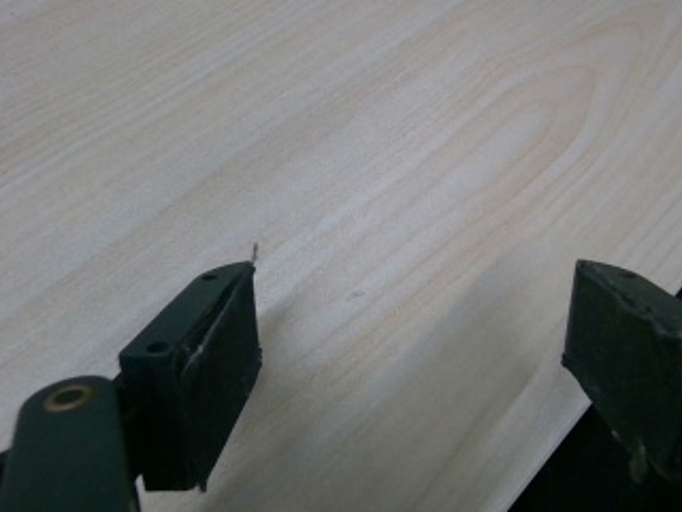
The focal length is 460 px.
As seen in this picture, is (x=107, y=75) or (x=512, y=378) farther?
(x=107, y=75)

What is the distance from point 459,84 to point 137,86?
0.096 meters

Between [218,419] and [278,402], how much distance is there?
0.114ft

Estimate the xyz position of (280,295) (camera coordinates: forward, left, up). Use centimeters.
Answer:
(11.7, 1.5, -1.0)

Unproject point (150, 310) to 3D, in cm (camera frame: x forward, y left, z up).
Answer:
(11.5, 4.6, -1.3)

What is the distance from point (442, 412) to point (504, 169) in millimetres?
71

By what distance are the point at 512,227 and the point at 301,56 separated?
0.083m

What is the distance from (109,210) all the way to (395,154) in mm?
78

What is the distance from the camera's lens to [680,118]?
140mm

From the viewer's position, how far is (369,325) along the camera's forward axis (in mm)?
114

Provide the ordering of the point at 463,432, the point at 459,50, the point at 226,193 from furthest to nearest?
the point at 459,50 > the point at 226,193 > the point at 463,432

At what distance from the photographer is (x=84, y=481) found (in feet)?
0.159

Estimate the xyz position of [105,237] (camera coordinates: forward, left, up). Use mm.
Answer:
(122, 59, 5)

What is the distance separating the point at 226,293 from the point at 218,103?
0.259 ft

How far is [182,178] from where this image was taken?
0.129 m

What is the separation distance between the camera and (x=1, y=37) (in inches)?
5.70

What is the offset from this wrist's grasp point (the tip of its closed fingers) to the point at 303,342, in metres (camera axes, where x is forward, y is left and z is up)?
(0.000, 0.027, -0.013)

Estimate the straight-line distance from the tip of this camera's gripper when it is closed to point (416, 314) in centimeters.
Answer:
0.8

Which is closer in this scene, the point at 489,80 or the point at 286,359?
the point at 286,359

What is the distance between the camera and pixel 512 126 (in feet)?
0.450

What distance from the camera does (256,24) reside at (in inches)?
5.87

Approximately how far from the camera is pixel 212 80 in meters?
0.141

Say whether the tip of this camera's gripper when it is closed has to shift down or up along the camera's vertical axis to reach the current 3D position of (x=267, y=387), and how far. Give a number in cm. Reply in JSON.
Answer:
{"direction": "down", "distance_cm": 2.3}

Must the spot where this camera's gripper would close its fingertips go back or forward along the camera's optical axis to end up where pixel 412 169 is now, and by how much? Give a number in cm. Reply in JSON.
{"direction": "forward", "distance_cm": 1.9}

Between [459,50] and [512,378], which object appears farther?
[459,50]

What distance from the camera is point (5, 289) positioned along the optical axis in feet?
0.382

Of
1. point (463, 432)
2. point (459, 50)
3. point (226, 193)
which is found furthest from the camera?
point (459, 50)
